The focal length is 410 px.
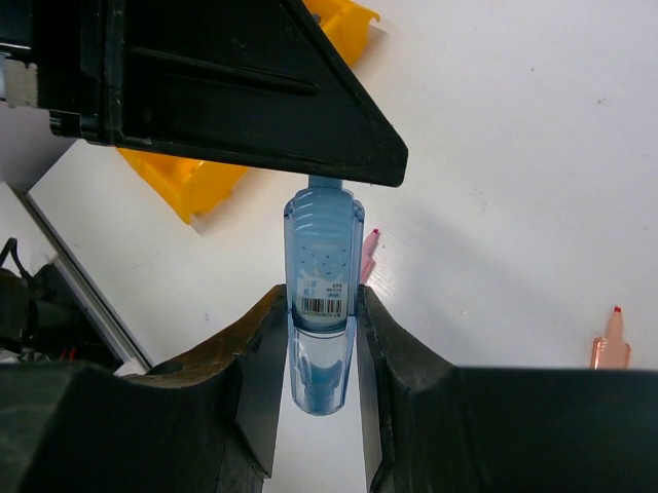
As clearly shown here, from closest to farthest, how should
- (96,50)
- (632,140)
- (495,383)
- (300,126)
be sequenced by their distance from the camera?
1. (495,383)
2. (96,50)
3. (300,126)
4. (632,140)

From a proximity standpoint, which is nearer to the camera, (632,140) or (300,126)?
(300,126)

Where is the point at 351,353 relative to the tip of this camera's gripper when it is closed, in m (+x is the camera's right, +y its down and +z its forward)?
(0.011, 0.022, 0.001)

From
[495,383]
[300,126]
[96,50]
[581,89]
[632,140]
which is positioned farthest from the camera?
[581,89]

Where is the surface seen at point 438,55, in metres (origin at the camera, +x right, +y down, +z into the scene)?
(0.126, -0.235, 0.502)

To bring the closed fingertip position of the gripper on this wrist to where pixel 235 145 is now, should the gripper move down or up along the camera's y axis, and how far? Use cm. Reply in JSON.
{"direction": "up", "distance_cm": 4.7}

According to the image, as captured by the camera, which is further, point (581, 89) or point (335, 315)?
point (581, 89)

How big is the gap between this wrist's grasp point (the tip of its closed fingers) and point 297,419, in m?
0.309

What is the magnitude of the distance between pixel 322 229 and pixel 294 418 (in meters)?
0.341

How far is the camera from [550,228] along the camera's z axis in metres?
0.403

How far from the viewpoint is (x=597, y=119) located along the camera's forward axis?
16.73 inches

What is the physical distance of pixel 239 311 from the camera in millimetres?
465

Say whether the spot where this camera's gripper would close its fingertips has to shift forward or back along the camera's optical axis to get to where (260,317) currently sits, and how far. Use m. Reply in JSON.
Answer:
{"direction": "back", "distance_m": 0.041}

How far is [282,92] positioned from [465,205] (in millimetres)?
355

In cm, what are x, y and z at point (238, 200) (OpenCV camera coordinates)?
(-12.7, -5.4, 51.3)

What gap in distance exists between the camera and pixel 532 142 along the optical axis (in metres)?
0.436

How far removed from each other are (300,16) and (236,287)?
400mm

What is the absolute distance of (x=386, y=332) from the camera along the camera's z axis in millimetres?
98

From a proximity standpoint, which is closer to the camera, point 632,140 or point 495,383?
point 495,383

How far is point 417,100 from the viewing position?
1.606 ft

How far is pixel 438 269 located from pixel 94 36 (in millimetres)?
371

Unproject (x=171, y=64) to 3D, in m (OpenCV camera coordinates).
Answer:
(-0.043, -0.047, 0.104)

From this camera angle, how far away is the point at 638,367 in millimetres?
348

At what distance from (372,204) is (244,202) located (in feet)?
0.541

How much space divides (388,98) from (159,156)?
307 mm

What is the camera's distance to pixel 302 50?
4.36 inches

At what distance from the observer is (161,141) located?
105mm
